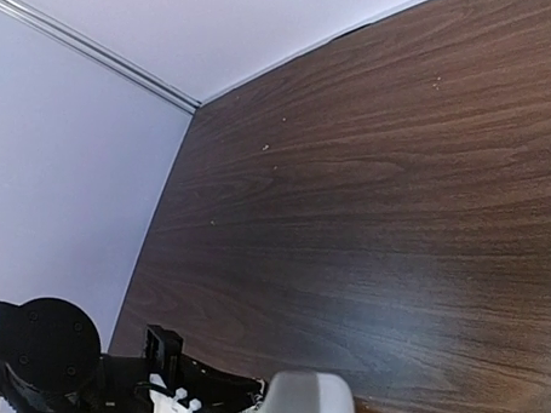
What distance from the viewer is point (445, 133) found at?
35.5cm

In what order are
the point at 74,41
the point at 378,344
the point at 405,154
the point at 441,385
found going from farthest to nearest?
the point at 74,41, the point at 405,154, the point at 378,344, the point at 441,385

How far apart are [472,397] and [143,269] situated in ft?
2.18

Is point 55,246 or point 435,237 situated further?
point 55,246

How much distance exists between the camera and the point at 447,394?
253 millimetres

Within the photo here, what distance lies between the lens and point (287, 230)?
47.6cm

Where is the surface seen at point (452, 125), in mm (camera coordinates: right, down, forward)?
(164, -76, 353)

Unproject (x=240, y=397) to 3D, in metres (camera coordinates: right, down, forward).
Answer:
(-0.029, 0.159, 0.316)

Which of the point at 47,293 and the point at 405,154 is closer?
the point at 405,154

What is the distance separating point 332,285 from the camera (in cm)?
38.7

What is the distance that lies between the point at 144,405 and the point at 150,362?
3.5 cm

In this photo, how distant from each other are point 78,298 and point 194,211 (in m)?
0.34

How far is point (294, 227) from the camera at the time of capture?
1.538 feet

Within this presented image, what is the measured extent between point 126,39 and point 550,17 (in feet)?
2.54

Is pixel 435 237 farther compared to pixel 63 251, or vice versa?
pixel 63 251

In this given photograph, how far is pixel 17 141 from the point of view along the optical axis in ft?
2.38

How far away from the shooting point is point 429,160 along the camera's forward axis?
358mm

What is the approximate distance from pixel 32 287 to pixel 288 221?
582 mm

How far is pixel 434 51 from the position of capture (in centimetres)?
40.8

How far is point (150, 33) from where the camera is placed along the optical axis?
74.8 centimetres

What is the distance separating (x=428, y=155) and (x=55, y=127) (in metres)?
0.75

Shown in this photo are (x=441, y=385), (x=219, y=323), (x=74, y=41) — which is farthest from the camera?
(x=74, y=41)

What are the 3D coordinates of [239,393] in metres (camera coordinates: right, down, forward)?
(-0.030, 0.154, 0.315)
